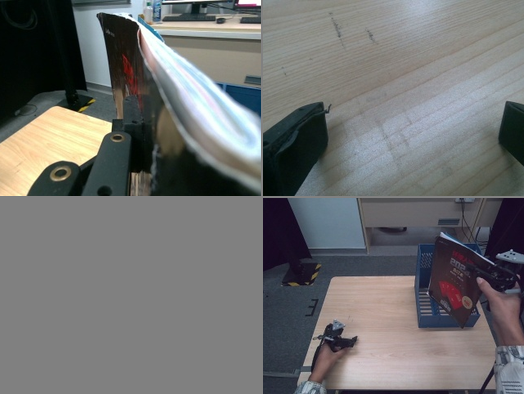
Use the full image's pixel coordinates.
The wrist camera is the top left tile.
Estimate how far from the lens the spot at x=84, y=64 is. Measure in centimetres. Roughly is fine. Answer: Looks like 198 cm.
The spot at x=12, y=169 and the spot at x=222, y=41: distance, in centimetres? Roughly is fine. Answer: Approximately 135 cm.
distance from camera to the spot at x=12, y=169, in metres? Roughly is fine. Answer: 0.51 m from the camera.
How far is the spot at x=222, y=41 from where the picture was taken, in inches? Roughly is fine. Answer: It's 48 in away.
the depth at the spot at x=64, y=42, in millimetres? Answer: I'd estimate 1575 mm.
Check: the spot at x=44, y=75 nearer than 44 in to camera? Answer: no
